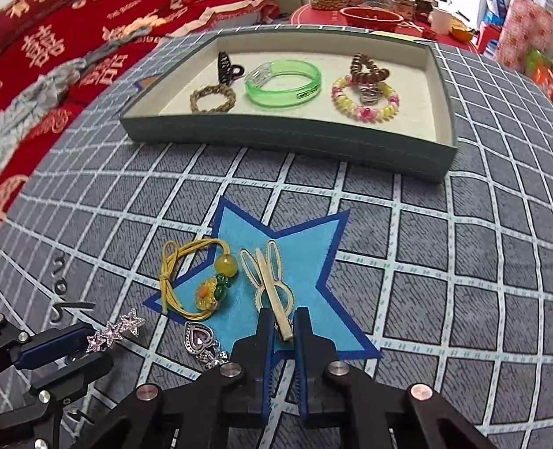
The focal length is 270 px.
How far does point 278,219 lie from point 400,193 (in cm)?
8.3

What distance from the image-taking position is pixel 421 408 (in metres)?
0.05

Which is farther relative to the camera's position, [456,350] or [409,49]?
[409,49]

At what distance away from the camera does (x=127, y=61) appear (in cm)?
83.9

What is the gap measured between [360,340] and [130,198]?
20.1cm

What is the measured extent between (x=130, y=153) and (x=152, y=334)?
0.19m

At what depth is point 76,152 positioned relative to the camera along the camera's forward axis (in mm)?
280

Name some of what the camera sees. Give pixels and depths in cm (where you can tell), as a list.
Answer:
- grey-green tray (289, 135): 18.3 cm
- cream bunny-shaped hair clip (269, 276): 13.8 cm
- silver heart pendant (199, 338): 13.2 cm
- beaded bracelet (366, 98)
- red sofa (24, 58)
- braided bracelet (212, 98)

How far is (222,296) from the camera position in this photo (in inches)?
5.32

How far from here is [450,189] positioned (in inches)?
6.44

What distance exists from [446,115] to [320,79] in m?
0.12

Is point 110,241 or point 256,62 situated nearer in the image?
point 110,241

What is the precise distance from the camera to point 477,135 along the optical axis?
0.626 ft

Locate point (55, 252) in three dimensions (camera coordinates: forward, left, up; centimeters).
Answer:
(19.1, 20.7, -2.0)

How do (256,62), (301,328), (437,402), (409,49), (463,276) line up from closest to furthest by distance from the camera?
(437,402), (301,328), (463,276), (409,49), (256,62)

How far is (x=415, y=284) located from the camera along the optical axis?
13.3cm

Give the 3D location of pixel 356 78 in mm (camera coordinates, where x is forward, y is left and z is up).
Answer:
(221, -74, 139)

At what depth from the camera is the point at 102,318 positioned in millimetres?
149
